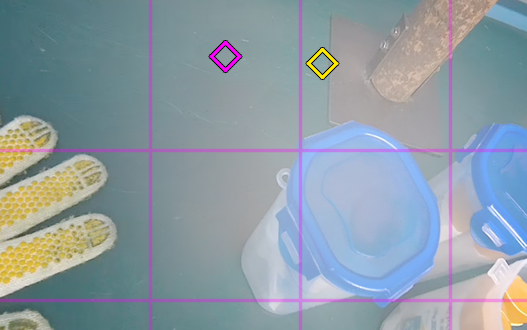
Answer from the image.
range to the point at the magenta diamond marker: 37.1 cm
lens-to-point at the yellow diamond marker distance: 40.1 cm
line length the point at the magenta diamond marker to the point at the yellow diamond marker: 10.2 cm
